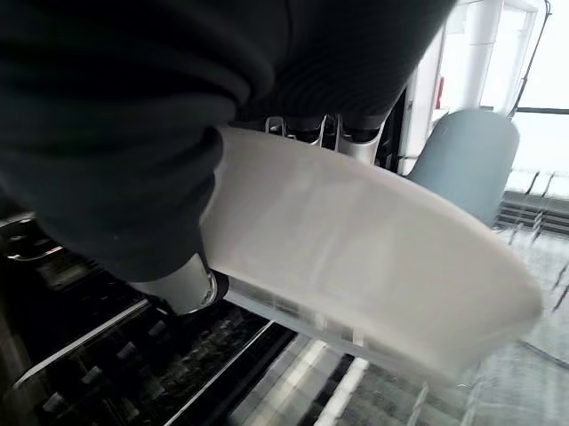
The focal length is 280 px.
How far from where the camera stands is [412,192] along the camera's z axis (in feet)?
0.271

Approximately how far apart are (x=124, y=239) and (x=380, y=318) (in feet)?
0.264

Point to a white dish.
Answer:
[355,257]

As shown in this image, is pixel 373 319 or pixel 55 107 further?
pixel 373 319

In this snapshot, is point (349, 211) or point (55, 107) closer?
point (55, 107)

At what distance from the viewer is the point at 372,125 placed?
0.109 metres

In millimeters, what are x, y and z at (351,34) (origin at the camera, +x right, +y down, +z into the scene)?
(18, -44, 63)

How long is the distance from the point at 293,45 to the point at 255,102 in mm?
21

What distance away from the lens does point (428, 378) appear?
0.115 meters

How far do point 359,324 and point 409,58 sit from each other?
80 mm

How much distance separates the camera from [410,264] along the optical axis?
0.086 meters

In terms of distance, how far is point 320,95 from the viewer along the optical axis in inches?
3.26

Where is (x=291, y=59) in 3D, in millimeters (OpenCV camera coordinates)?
(5, -41, 68)

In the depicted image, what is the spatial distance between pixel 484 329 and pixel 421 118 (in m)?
0.461

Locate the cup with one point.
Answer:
(467, 161)

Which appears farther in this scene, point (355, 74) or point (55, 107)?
point (355, 74)

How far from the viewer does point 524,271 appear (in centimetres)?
8.9

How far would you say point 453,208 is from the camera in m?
0.084

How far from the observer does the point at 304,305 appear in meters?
0.094
